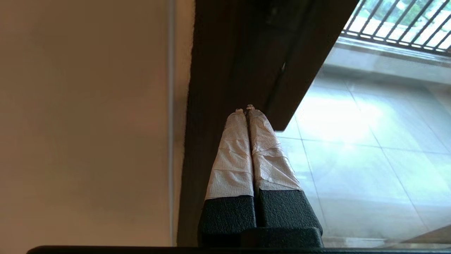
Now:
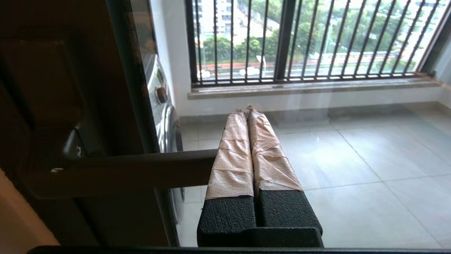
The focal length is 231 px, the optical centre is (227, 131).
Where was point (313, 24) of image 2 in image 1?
out of view
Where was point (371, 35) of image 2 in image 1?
out of view
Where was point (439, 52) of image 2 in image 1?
out of view
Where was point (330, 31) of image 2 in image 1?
out of view
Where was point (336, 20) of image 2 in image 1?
out of view
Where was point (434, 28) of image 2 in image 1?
out of view
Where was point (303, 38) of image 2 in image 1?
out of view
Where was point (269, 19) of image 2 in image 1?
out of view
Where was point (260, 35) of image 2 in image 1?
out of view
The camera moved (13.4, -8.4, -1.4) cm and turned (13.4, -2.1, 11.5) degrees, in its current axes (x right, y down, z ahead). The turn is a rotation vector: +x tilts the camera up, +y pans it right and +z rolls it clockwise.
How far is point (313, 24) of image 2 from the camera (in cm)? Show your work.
Match in image 1: out of view, so can't triangulate
Depth by eye ~ 180.0 cm
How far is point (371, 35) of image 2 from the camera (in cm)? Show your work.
Match in image 1: out of view, so can't triangulate
Depth by eye ~ 194.4 cm
